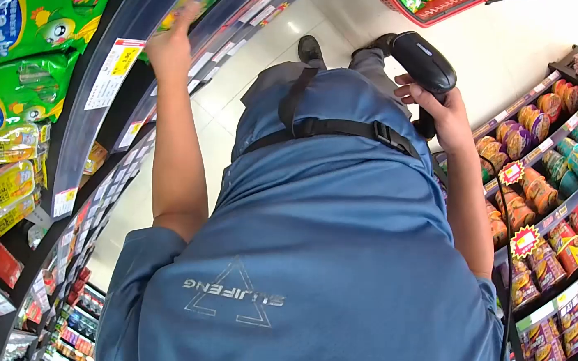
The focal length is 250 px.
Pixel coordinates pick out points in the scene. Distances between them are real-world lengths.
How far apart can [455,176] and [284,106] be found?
265 mm

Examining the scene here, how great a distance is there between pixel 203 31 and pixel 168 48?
0.143m

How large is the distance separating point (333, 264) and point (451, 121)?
0.815 ft

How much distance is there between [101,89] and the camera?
20.4 centimetres

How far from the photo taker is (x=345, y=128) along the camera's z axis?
274 mm

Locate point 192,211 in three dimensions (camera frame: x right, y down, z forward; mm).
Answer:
(-129, 41, 322)

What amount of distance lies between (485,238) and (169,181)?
484mm

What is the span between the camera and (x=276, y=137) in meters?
0.309

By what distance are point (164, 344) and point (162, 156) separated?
0.875 feet

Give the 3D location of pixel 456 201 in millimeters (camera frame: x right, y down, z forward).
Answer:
(254, 29, 321)

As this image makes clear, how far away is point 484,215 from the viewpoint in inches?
11.79

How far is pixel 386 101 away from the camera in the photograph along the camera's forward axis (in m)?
0.324

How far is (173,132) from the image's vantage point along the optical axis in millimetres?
325

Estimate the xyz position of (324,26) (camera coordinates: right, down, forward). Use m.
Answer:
(0.153, -0.660, 0.927)

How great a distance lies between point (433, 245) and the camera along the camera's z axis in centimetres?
21.1

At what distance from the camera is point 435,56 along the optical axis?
0.258 m

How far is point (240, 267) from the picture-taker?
0.172 metres
